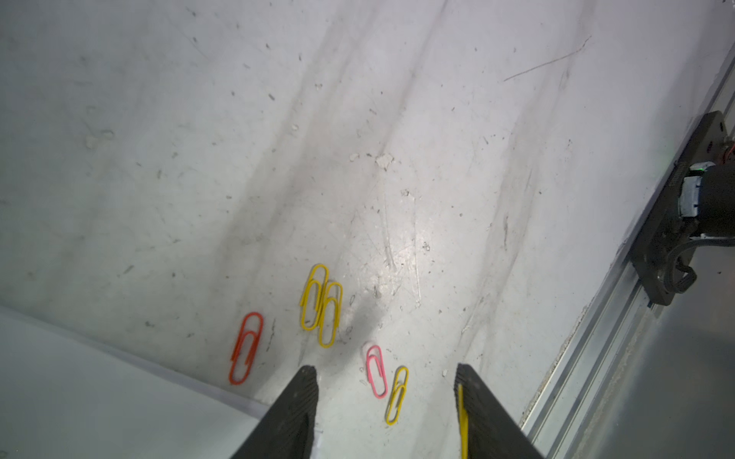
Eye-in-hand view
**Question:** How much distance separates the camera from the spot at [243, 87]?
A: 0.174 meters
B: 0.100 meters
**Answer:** B

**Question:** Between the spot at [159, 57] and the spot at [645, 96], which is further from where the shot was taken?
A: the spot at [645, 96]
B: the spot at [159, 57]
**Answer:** A

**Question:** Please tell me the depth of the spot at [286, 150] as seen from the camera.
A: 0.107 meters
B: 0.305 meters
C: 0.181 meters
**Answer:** A

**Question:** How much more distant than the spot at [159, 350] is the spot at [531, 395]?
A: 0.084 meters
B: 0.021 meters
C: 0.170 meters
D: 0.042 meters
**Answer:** A

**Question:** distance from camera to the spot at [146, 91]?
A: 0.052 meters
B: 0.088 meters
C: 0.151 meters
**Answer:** B

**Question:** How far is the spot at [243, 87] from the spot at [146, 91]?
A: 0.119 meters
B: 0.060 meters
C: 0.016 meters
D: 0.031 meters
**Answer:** D

